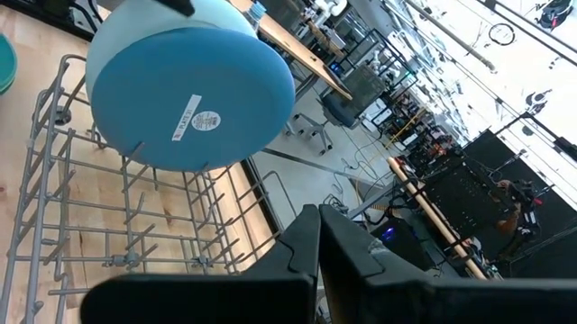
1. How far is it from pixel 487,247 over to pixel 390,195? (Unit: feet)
around 2.9ft
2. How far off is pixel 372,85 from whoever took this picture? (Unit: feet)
around 11.5ft
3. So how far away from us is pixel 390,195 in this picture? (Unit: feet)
around 9.5ft
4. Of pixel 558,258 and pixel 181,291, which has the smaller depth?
pixel 181,291
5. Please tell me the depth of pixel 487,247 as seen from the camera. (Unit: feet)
around 7.5ft
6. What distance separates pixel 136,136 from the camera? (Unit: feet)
around 1.0ft
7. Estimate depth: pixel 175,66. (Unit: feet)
around 0.9ft
